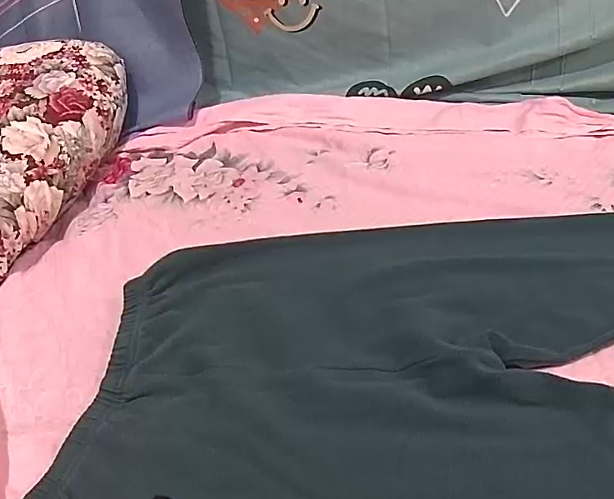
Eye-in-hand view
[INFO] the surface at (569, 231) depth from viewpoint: 0.379 m
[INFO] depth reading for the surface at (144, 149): 0.679 m
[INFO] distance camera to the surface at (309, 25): 0.681 m
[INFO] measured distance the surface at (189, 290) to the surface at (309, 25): 0.478 m
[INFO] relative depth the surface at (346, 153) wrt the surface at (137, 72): -0.123 m
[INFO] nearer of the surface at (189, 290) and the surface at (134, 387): the surface at (134, 387)
